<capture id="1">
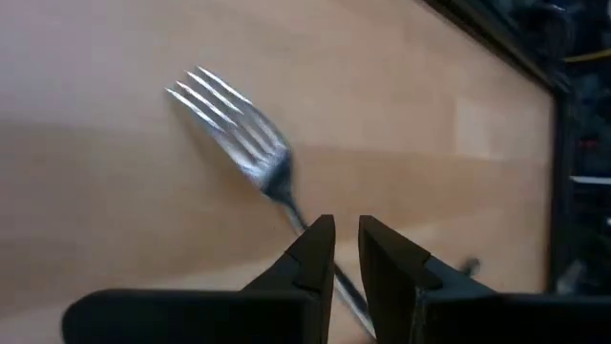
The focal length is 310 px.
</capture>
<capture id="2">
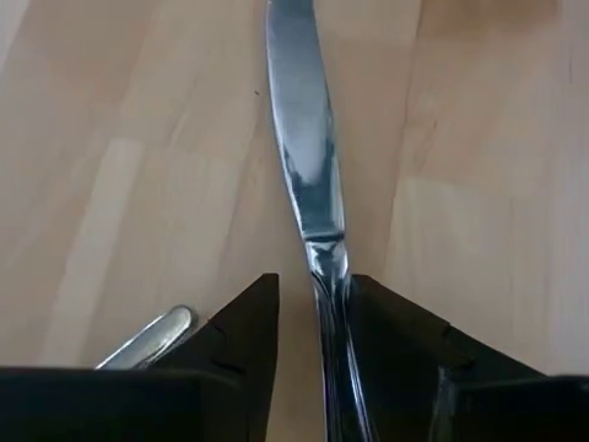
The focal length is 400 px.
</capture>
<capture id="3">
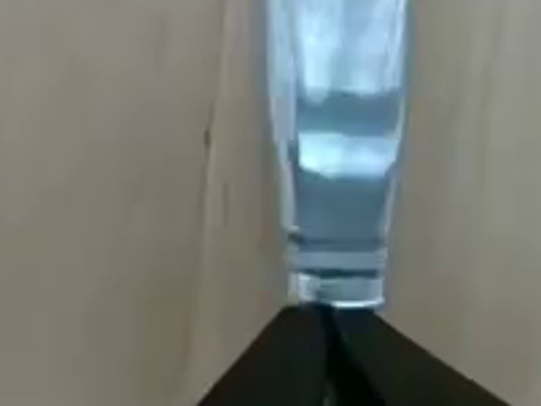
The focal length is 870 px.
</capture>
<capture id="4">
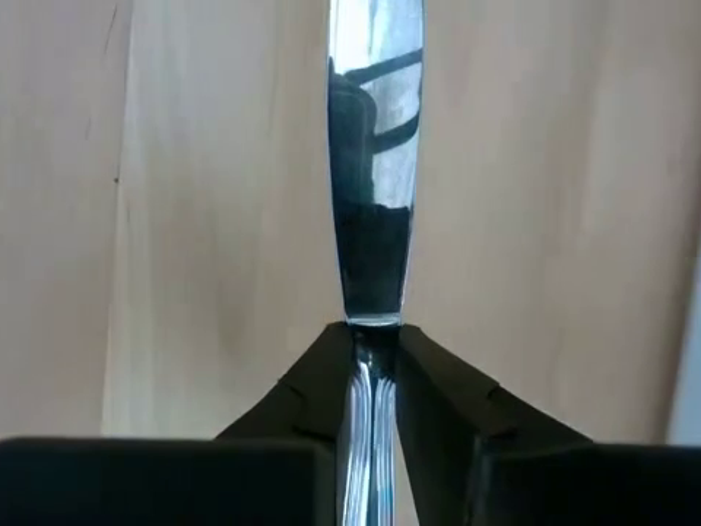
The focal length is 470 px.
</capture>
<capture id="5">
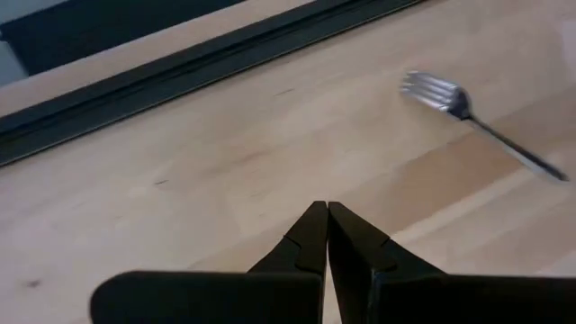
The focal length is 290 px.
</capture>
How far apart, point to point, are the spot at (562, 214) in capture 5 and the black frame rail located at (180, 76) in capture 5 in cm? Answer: 32.1 centimetres.
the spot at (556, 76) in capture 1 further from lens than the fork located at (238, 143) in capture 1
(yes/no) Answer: Yes.
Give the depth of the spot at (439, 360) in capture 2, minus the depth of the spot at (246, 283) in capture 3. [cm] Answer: -5.5 centimetres.
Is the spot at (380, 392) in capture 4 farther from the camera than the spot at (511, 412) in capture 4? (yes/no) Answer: Yes.
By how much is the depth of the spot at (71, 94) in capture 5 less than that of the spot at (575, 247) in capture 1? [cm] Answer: 35.4 centimetres.
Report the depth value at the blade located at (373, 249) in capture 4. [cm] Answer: 9.6 centimetres.
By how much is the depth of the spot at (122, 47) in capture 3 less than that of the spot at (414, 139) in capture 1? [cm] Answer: 8.4 centimetres.
